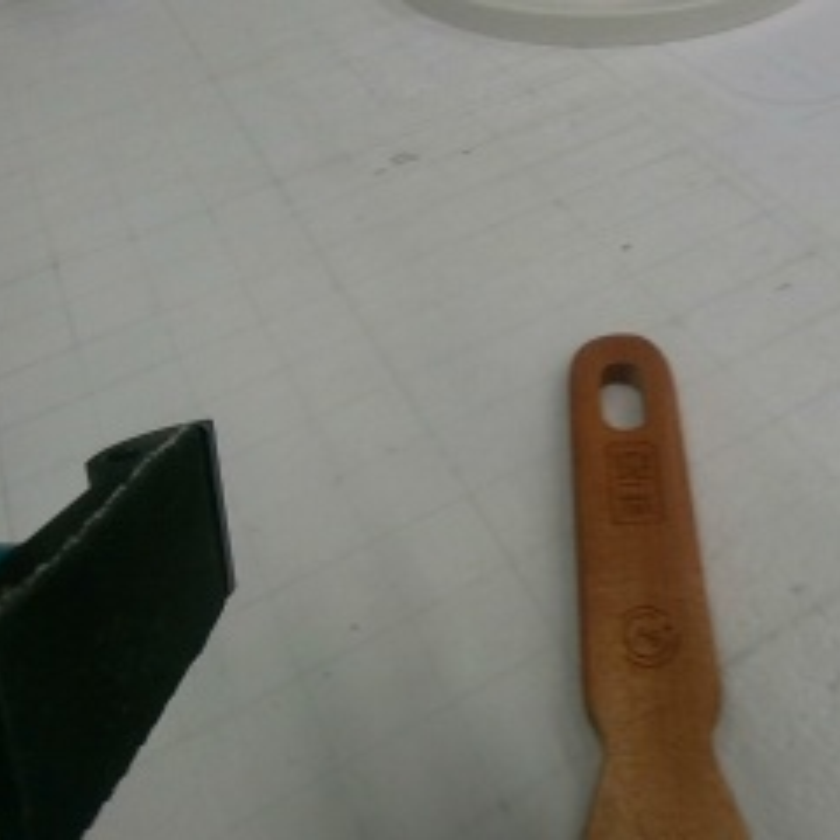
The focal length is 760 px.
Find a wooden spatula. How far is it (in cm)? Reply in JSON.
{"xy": [642, 596], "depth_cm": 14.6}
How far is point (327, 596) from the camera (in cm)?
15.9
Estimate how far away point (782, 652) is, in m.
0.143
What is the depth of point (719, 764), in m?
0.132
